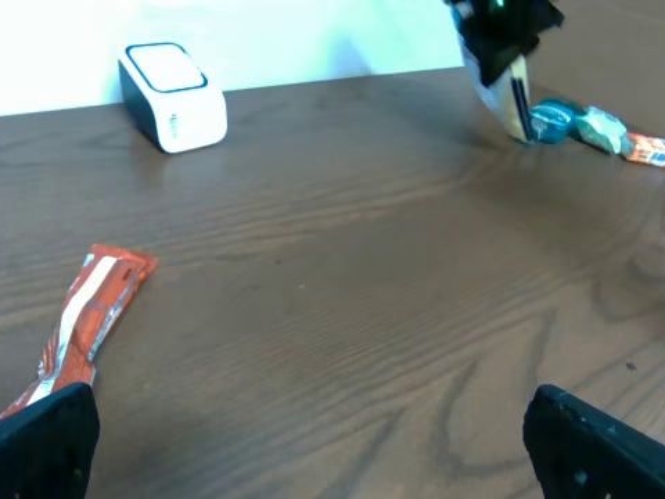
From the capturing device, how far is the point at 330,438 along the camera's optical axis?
0.281 m

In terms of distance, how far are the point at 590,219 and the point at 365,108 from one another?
35.5 cm

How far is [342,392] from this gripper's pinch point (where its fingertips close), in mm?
223

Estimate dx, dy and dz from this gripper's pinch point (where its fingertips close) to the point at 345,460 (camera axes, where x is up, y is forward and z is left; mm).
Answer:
(-94, 177, -14)

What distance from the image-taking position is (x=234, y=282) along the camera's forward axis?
370 mm

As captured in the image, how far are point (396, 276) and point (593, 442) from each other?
33.8cm

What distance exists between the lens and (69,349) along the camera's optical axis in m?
0.288

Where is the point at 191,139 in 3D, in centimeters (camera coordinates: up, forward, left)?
(12.6, 50.8, 16.2)

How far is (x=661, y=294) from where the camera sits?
0.467 meters

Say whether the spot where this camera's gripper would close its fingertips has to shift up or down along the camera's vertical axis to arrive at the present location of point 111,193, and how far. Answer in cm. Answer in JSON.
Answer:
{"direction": "up", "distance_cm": 8.9}

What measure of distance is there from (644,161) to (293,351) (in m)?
0.692

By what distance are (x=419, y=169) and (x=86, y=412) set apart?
0.532 m

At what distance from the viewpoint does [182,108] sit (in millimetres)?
481

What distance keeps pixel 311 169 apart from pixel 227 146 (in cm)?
10.7

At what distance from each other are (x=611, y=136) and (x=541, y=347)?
1.657 feet

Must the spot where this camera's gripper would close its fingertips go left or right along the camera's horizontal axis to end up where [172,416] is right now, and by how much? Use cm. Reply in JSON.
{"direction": "left", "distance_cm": 9.3}

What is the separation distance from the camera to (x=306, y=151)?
1.863 ft

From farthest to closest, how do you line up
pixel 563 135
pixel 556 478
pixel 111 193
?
pixel 563 135, pixel 111 193, pixel 556 478

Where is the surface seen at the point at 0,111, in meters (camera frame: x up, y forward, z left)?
(0.163, 0.506, 0.393)

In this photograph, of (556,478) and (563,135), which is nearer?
(556,478)

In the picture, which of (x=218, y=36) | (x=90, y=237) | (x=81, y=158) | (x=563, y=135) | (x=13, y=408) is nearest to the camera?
(x=13, y=408)

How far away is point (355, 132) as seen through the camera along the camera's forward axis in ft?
2.090

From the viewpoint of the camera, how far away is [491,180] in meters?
0.595

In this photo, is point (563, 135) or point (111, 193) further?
point (563, 135)

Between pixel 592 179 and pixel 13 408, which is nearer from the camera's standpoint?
pixel 13 408

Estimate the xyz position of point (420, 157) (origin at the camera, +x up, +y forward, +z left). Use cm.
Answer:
(12.3, 60.9, -11.7)

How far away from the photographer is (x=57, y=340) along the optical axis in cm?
29.4
